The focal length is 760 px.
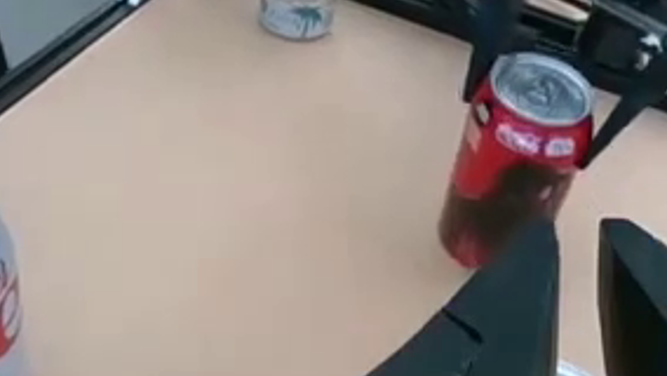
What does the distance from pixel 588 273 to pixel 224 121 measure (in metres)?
0.259

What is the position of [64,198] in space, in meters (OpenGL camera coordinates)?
(-0.143, -0.004, -0.465)

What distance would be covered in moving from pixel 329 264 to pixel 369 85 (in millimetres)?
180

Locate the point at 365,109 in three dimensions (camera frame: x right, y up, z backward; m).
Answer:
(0.025, 0.058, -0.561)

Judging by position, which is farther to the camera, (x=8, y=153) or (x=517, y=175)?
(x=8, y=153)

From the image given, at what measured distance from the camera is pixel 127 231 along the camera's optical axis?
45.3 centimetres

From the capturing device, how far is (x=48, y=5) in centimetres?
210.1

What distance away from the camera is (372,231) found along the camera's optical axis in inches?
18.69

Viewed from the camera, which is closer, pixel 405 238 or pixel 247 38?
pixel 405 238

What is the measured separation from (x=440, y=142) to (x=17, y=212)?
0.261 meters

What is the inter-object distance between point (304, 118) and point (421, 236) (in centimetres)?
12.6

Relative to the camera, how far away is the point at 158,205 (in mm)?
469

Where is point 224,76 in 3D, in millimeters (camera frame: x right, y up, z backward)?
(-74, 80, -565)

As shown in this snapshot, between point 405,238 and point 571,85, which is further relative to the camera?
point 405,238

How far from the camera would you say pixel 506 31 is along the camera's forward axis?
38.0 centimetres

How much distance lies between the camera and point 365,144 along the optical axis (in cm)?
53.3

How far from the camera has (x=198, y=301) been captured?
42.4 centimetres

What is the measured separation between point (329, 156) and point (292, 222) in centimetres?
6.6

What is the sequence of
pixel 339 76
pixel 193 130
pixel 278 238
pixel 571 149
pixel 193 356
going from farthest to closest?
pixel 339 76
pixel 193 130
pixel 278 238
pixel 193 356
pixel 571 149

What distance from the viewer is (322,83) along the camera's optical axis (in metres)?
0.575

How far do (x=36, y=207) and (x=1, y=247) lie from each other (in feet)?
0.567

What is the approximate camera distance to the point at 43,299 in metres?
0.414

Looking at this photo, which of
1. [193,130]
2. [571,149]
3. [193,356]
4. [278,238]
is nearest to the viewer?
[571,149]
